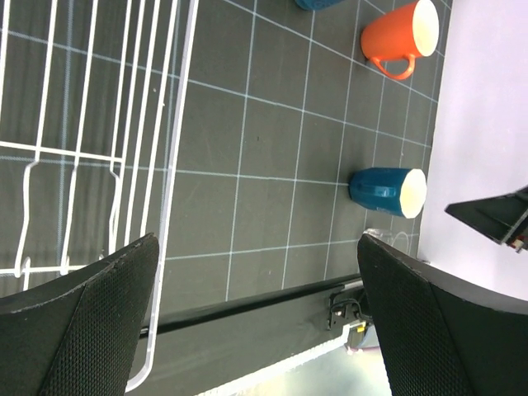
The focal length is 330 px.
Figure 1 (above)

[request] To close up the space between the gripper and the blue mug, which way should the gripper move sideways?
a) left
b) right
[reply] b) right
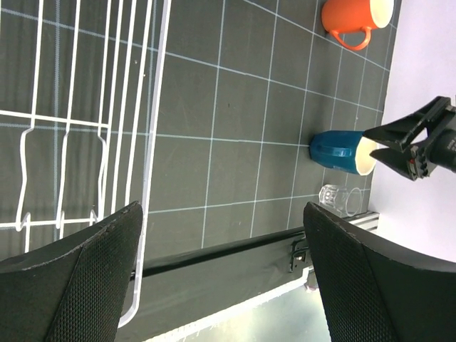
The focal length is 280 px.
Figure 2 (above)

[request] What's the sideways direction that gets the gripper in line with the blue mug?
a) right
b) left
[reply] a) right
